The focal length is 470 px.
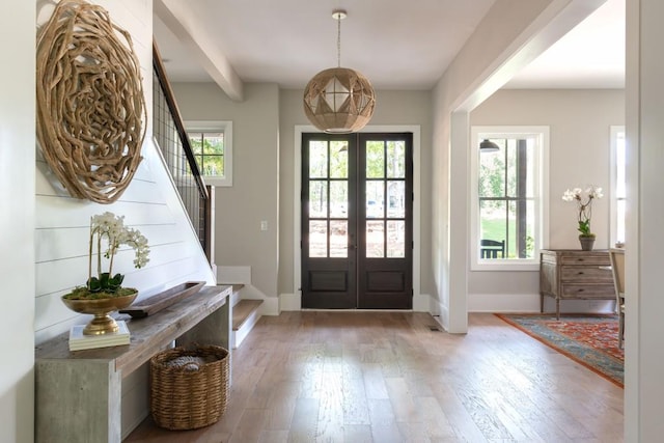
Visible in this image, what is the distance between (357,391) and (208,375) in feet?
3.51

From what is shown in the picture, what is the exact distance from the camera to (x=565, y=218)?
229 inches

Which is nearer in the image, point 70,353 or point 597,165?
point 70,353

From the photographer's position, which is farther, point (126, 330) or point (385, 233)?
point (385, 233)

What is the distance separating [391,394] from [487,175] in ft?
12.3

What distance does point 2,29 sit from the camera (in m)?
1.46

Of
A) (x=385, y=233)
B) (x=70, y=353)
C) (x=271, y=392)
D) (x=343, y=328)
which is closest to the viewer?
(x=70, y=353)

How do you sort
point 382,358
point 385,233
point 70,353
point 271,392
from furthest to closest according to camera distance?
point 385,233, point 382,358, point 271,392, point 70,353

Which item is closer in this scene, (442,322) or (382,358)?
(382,358)

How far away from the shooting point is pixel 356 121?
348 centimetres

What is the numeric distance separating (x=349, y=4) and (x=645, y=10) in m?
2.26

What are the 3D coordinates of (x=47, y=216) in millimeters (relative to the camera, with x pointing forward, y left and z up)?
(1812, 1105, 20)

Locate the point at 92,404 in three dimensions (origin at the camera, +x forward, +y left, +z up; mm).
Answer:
(1568, 804, -614)

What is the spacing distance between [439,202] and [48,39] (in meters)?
4.38

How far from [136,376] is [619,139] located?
6021 millimetres

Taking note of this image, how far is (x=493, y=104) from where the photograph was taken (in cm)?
588

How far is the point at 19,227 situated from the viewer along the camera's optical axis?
60.6 inches

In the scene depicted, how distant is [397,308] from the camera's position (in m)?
5.98

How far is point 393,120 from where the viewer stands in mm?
5934

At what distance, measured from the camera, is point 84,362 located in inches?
61.9

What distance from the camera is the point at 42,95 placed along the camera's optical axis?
1.71 meters

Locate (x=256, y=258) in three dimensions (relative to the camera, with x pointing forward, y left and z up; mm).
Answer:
(5652, 911, -452)

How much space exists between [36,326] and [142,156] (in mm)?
1094
